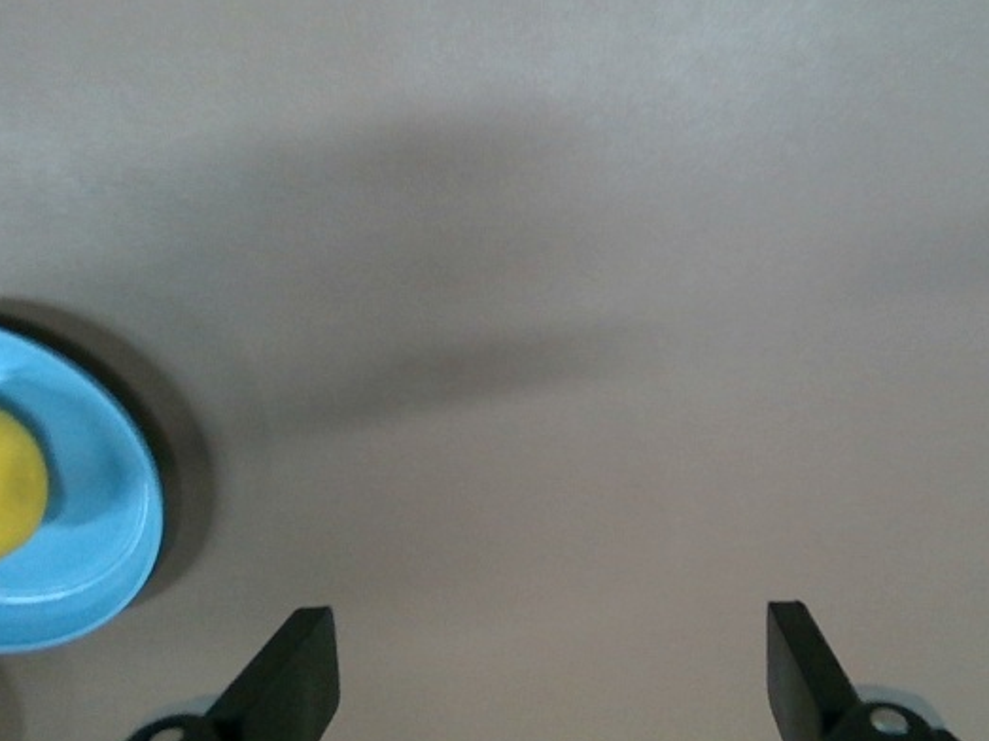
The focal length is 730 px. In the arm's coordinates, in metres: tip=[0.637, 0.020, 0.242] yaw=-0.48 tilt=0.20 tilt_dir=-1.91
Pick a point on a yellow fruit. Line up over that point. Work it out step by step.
Yellow fruit: pixel (19, 467)
Going straight down, the gripper lands at: (564, 317)
Offset right in the picture: about -0.276 m
Offset up in the picture: about -0.063 m
Picture right, in the arm's axes = (cos(yaw), sin(yaw)) = (cos(-0.48), sin(-0.48)) = (0.887, -0.462)
Picture up, in the arm's axes = (-sin(yaw), cos(yaw)) = (0.462, 0.887)
Move = offset right * picture right + offset up * picture up = -0.276 * (0.887, -0.462) + (-0.063) * (0.462, 0.887) = (-0.274, 0.072) m
Target = tip + move = (0.637, 0.020) + (-0.274, 0.072) = (0.363, 0.092) m
Distance to move = sqrt((-0.274)^2 + 0.072^2) = 0.283 m
Lined up to begin with (within 0.02 m)? 0.283 >= 0.02, so no
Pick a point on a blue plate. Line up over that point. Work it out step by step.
Blue plate: pixel (87, 562)
Going straight down, the gripper lands at: (564, 317)
Offset right in the picture: about -0.278 m
Offset up in the picture: about -0.138 m
Picture right, in the arm's axes = (cos(yaw), sin(yaw)) = (cos(-0.48), sin(-0.48)) = (0.887, -0.462)
Picture up, in the arm's axes = (-sin(yaw), cos(yaw)) = (0.462, 0.887)
Move = offset right * picture right + offset up * picture up = -0.278 * (0.887, -0.462) + (-0.138) * (0.462, 0.887) = (-0.310, 0.006) m
Target = tip + move = (0.637, 0.020) + (-0.310, 0.006) = (0.327, 0.026) m
Distance to move = sqrt((-0.310)^2 + 0.006^2) = 0.310 m
Lined up to begin with (within 0.02 m)? 0.310 >= 0.02, so no
